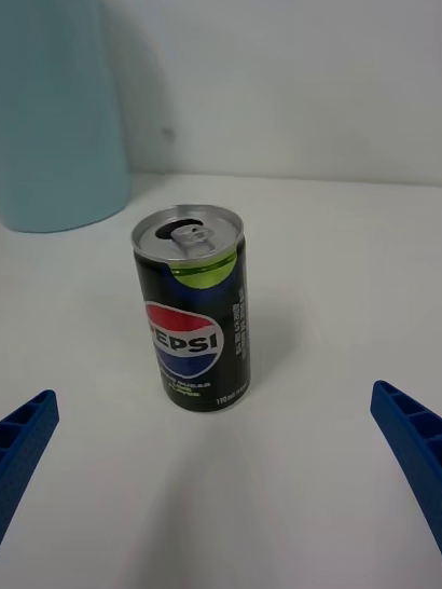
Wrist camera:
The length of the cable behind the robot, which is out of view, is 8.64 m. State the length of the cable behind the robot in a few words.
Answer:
8.64 m
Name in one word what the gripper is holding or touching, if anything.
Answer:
Nothing
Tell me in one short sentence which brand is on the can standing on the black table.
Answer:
The table is white, not black, and the can on it is a Pepsi.
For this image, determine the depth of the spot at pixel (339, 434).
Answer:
0.219 m
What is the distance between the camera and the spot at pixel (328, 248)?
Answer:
0.362 m
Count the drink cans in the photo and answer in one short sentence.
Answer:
There is one drink can.
